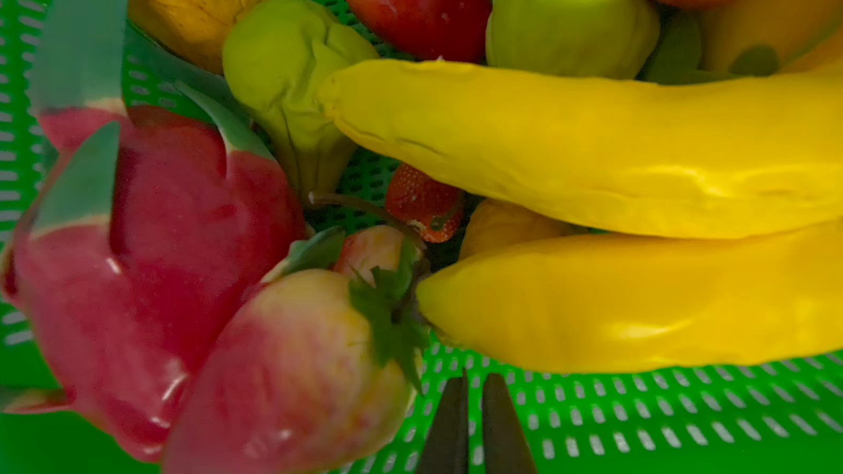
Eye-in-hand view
If this image were projected onto a see-through screen, is the green leaf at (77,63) on the right or left for viewers on the projector's side? Return JSON.
=> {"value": "left"}
Could a small leftward step, from the camera's view, help line the gripper up with the green leaf? Return JSON.
=> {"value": "yes"}
